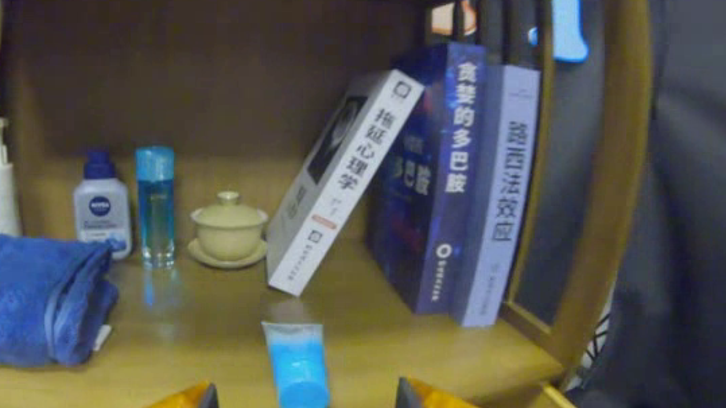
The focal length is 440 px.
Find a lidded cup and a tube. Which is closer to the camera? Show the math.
Lidded cup: at (229, 230), depth: about 44.0 cm
Tube: at (298, 368), depth: about 24.8 cm
Compare the depths: 24.8 < 44.0
Answer: tube
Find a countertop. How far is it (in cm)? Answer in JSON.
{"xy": [193, 341], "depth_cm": 31.8}
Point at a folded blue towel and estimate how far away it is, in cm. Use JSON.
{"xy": [0, 298], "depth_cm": 24.2}
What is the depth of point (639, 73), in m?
0.21
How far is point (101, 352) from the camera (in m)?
0.29
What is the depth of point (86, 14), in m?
0.41
